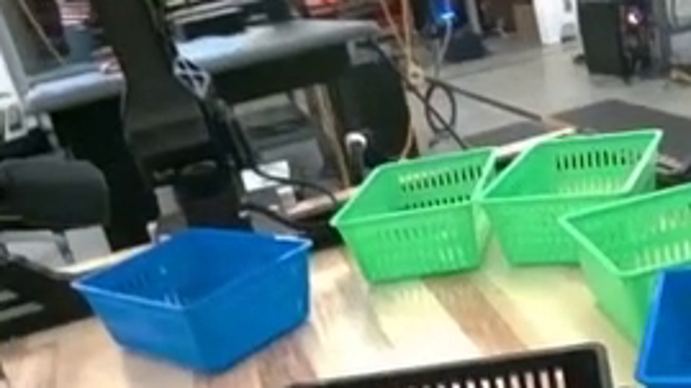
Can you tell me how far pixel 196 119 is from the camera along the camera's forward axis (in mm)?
702

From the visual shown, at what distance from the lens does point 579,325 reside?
529mm

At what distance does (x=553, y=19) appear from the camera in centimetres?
411.1

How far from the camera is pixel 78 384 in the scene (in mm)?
651

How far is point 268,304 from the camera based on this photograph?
0.625m

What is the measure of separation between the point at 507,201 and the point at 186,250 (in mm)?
291

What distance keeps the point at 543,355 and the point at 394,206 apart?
40.9 cm

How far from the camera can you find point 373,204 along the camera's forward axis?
2.446ft

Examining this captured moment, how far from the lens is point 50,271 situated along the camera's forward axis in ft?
2.792

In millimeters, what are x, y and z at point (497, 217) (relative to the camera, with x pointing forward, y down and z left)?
(633, 18, -117)

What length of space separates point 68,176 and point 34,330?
486 mm

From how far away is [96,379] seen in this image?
0.653 meters

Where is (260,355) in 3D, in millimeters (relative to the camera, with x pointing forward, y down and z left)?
(617, 119, 61)

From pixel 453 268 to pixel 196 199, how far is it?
23.6 centimetres

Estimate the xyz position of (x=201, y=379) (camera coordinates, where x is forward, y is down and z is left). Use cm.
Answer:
(60.5, 13.3, 10.1)

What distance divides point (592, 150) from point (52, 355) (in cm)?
47.8

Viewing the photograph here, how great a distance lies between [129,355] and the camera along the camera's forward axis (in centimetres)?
68.0
